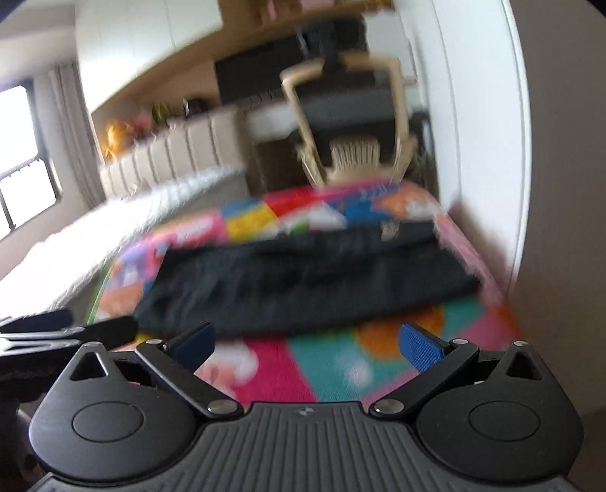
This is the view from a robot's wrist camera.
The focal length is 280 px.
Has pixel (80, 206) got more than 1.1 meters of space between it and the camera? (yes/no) yes
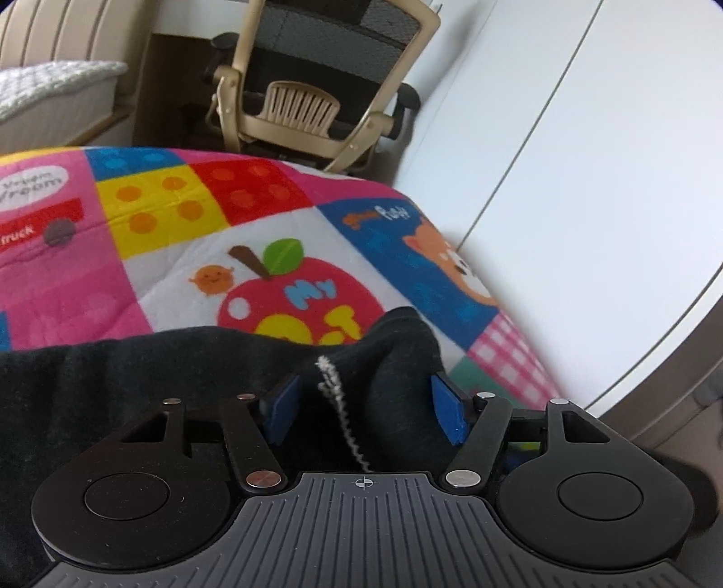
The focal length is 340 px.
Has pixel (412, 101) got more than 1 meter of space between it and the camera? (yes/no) no
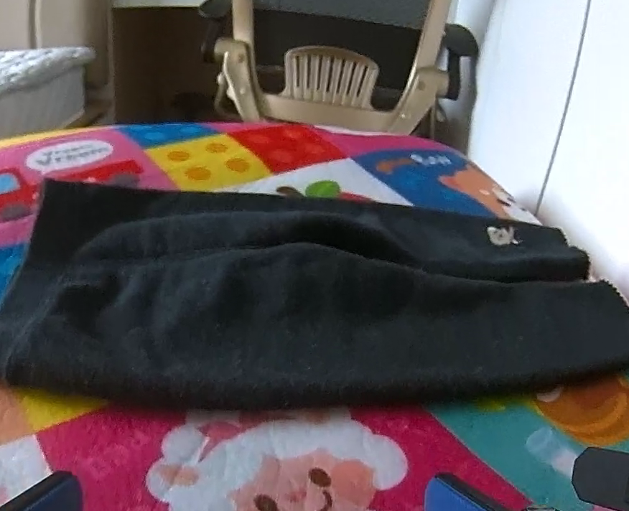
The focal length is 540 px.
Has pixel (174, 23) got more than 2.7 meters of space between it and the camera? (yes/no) no
